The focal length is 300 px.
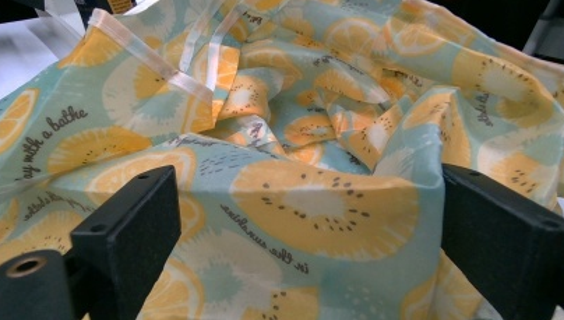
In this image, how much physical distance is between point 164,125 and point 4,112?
0.205 feet

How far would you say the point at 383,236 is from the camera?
82 millimetres

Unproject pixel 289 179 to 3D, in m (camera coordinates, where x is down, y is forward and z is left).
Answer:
(0.006, 0.086, -0.002)

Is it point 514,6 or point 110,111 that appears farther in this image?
point 514,6

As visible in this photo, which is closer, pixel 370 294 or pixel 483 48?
pixel 370 294

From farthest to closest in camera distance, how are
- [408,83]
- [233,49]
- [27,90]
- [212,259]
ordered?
1. [233,49]
2. [408,83]
3. [27,90]
4. [212,259]

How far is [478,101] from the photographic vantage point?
14.6 cm

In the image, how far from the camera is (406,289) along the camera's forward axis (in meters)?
0.085

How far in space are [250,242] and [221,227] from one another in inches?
0.42

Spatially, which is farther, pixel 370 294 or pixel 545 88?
pixel 545 88

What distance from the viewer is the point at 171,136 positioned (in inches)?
5.78

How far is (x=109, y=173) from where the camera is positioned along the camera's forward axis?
0.370 feet

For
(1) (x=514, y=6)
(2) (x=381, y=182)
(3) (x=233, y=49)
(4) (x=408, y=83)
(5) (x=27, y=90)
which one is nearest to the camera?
(2) (x=381, y=182)

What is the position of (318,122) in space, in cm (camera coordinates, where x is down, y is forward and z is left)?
(-2.7, 22.2, -2.7)

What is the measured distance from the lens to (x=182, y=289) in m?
0.109

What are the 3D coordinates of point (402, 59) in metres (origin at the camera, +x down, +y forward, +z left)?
(-0.056, 0.169, -0.067)

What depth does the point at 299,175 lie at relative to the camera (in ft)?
0.286

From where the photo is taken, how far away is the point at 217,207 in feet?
0.305

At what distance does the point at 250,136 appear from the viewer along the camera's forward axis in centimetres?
18.0

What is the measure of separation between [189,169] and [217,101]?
8.6cm

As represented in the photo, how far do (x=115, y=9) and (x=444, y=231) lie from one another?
318mm

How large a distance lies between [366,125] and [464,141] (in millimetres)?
74

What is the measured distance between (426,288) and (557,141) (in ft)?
0.299
